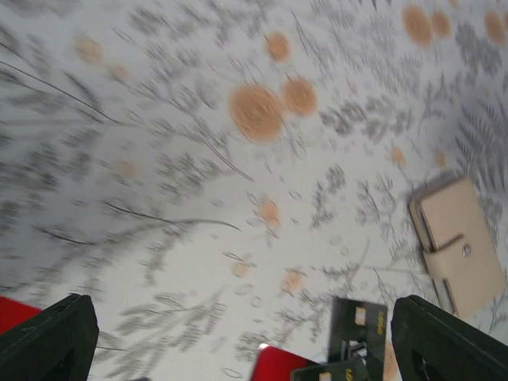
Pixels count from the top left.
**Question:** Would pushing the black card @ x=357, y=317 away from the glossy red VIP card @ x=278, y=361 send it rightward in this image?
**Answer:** yes

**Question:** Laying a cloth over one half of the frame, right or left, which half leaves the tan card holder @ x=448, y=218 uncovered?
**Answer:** left

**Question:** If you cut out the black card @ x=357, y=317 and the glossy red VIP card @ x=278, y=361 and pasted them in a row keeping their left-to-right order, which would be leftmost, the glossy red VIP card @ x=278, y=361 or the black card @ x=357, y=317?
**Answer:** the glossy red VIP card

